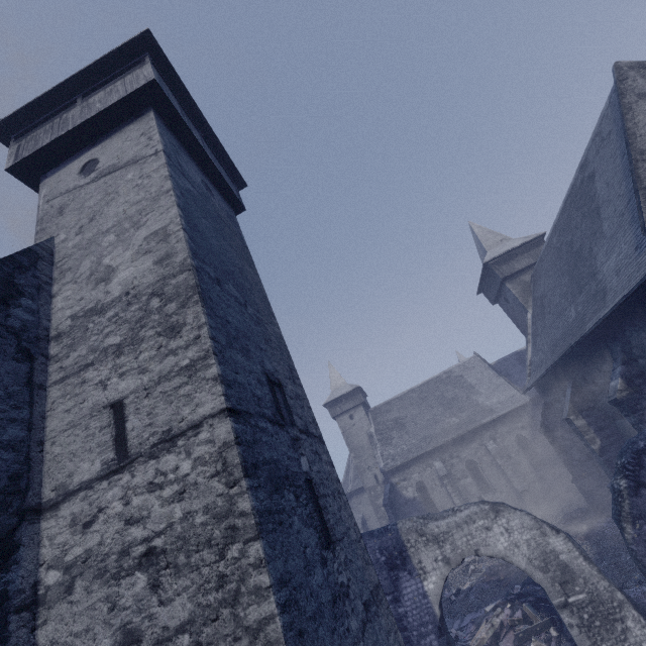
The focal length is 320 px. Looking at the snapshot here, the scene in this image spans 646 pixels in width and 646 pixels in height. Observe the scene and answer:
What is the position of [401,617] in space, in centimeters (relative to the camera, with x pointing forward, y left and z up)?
(915, -222, -833)

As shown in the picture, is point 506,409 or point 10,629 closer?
point 10,629

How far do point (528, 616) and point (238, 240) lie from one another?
581 inches

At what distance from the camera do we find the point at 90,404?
4117 mm

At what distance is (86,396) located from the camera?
4.19 meters

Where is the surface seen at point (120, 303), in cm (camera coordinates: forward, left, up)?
(472, 296, 29)

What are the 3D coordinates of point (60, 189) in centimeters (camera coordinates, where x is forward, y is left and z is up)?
(679, 553, 281)

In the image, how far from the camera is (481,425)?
26.5 meters

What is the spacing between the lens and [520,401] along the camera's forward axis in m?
26.2

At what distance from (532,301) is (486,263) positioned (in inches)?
151

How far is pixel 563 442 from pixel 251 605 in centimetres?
2105

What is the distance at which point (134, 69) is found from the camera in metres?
7.21

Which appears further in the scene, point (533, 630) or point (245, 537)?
point (533, 630)

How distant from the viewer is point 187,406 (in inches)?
144

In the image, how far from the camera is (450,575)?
60.5ft

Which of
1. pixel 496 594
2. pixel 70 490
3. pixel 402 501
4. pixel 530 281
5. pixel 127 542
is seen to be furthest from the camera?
pixel 402 501

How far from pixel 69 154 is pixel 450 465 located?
29.0 meters

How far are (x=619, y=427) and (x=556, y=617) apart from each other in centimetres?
766

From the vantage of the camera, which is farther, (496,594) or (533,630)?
(496,594)

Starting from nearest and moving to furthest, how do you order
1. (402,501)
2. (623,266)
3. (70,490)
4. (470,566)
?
1. (70,490)
2. (623,266)
3. (470,566)
4. (402,501)

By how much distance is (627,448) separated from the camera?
7980 millimetres

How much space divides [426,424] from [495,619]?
59.3 ft

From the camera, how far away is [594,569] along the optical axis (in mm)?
8008
